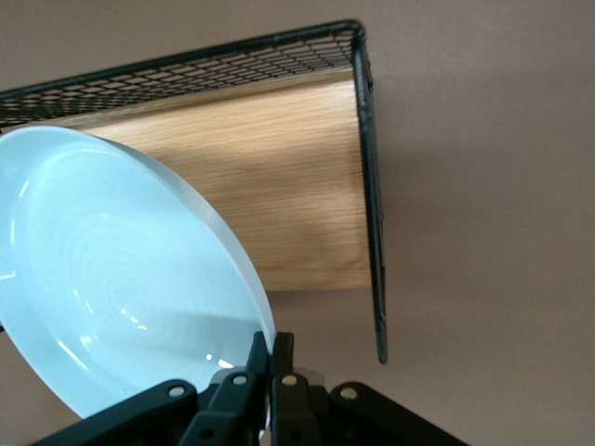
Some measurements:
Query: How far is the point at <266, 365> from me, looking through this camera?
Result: Roughly 13.0 cm
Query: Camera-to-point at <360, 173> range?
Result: Roughly 24.1 cm
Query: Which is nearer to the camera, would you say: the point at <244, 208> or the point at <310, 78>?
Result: The point at <310, 78>
